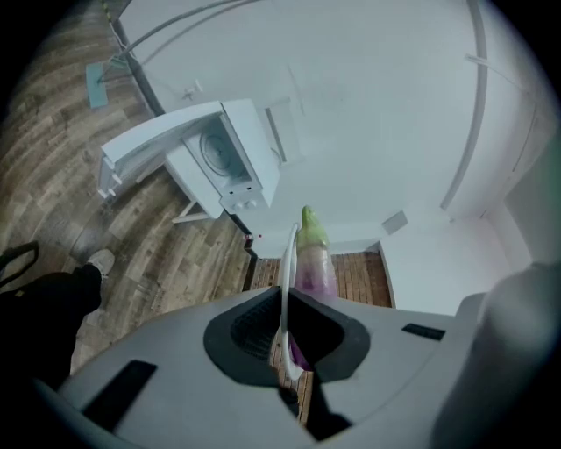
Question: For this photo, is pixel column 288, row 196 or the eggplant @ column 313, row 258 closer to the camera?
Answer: eggplant @ column 313, row 258

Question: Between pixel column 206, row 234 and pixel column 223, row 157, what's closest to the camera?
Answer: pixel column 223, row 157

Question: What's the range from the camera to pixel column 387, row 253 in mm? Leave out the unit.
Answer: 958

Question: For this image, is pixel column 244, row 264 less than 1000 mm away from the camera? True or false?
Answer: False

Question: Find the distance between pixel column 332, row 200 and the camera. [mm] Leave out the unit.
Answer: 974

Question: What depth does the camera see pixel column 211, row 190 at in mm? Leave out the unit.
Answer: 581

